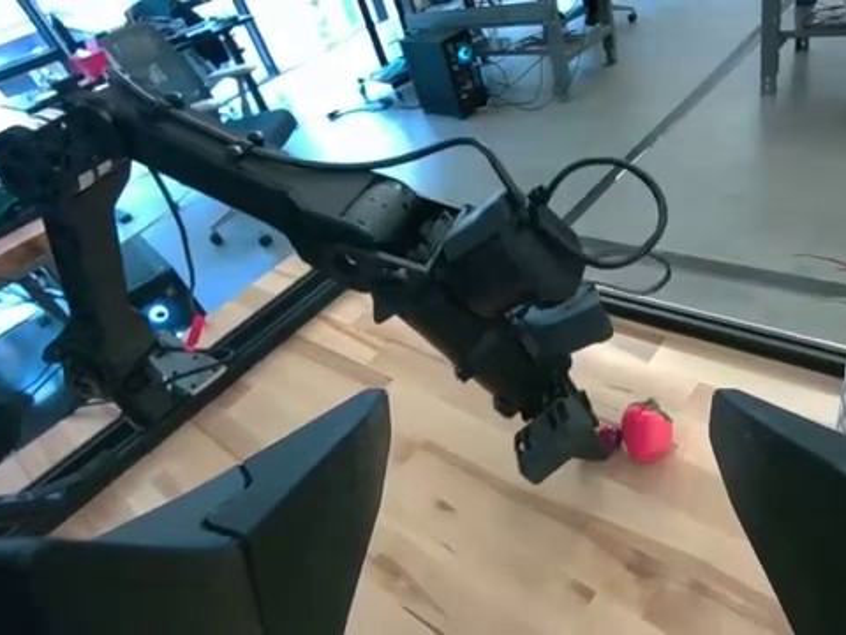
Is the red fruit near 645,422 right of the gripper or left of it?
Right.
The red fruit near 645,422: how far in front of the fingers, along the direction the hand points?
12.7 inches.
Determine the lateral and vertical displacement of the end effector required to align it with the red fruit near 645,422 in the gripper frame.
Right 4.0 inches, down 7.8 inches.
